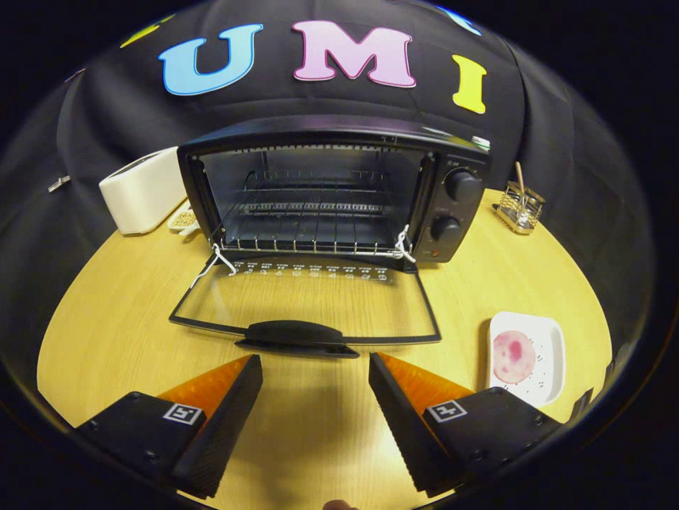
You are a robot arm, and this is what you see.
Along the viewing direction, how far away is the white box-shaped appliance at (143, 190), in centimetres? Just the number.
29.9
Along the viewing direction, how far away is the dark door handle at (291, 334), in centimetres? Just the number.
17.9
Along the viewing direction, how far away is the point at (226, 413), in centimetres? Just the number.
6.7
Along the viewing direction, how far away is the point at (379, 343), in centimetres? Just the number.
17.9
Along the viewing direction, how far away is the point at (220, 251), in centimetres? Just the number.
25.1
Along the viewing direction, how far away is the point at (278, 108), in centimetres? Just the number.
50.4
